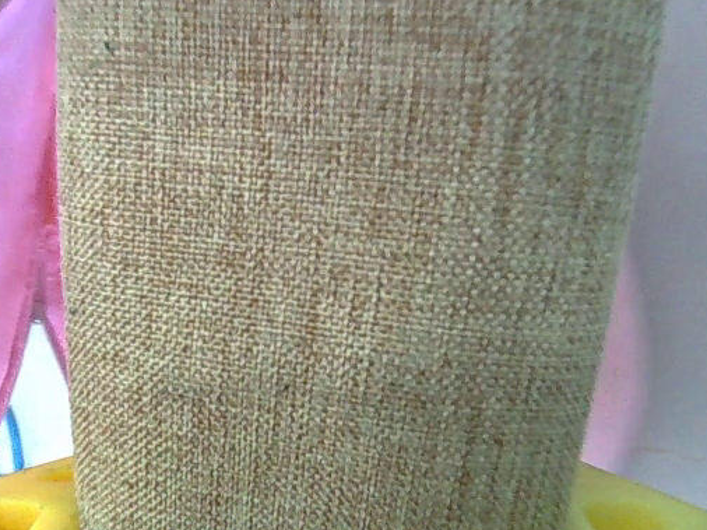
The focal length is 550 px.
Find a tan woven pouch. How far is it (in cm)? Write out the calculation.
Position in the image: (348, 160)
Endpoints: (67, 278), (612, 278)
Size in the image = 612 − 67 = 545 px
True size ≈ 5.9 cm
Distance = focal length × true size / size in the image = 550 × 5.9 / 545 = 6.0 cm
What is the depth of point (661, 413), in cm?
17.4
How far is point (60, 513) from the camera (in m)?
0.069
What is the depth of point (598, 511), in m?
0.071
